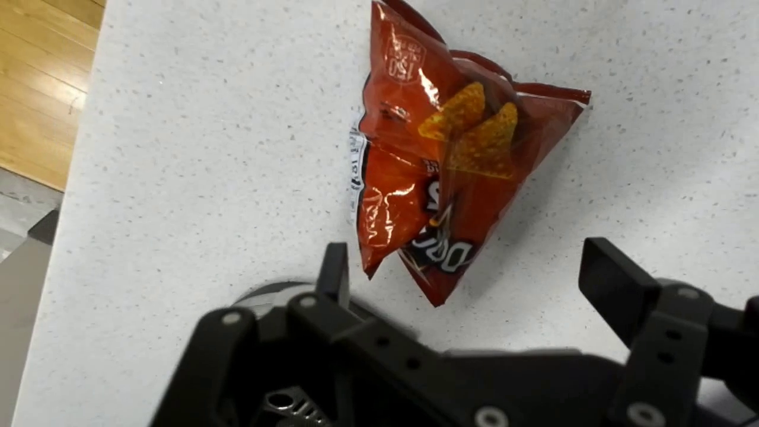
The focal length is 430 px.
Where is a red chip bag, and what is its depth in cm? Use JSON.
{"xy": [459, 128], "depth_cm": 19.8}
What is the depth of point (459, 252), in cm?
24.3
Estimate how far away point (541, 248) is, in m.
0.307
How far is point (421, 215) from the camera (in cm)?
21.9
